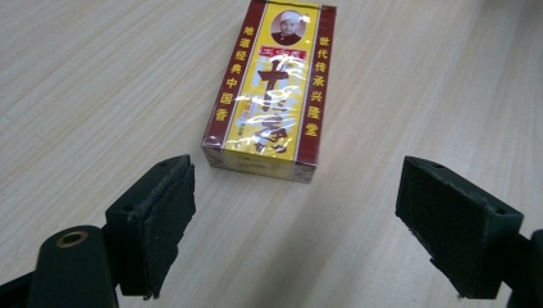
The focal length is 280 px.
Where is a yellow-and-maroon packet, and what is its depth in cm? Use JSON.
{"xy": [264, 125], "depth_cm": 14.4}
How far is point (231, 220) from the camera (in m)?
0.147
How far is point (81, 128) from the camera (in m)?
0.171
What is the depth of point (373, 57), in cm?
19.8
